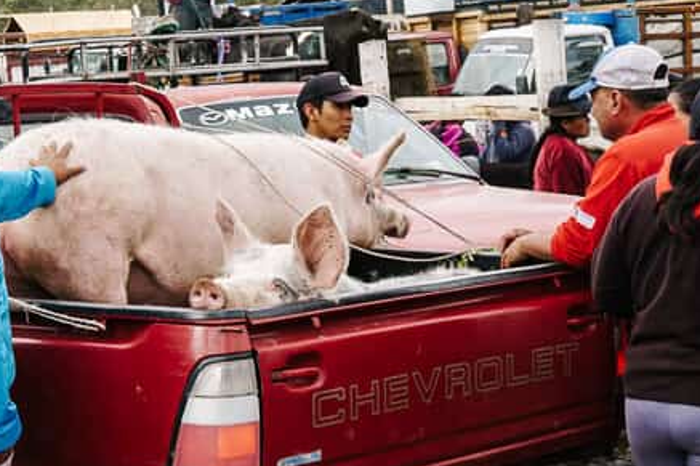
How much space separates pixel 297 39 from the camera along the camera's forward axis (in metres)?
13.1

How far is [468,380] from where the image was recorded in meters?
5.18

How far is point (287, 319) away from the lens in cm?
459

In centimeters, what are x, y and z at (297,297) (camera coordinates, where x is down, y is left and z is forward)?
(19, 15, 505)

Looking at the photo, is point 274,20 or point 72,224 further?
point 274,20

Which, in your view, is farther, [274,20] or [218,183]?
[274,20]

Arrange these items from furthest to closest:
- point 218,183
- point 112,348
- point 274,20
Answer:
point 274,20
point 218,183
point 112,348

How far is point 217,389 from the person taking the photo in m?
4.43

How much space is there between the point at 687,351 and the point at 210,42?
8.90 m

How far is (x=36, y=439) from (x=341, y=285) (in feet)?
3.57

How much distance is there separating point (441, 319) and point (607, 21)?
742 inches

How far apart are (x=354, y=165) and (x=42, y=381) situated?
1831mm

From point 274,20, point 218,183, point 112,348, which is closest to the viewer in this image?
point 112,348

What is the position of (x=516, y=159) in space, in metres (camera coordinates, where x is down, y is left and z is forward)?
(-0.51, -1.17, 12.41)

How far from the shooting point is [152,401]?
4.49 meters

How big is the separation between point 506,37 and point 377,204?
16217 millimetres

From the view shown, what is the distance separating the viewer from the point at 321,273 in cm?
512

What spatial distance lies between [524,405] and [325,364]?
3.17 ft

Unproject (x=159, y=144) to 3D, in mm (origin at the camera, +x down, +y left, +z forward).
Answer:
(-277, 597, 5427)

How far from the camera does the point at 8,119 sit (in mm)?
6517

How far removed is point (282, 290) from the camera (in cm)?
503

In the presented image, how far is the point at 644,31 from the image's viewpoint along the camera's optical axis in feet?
82.5
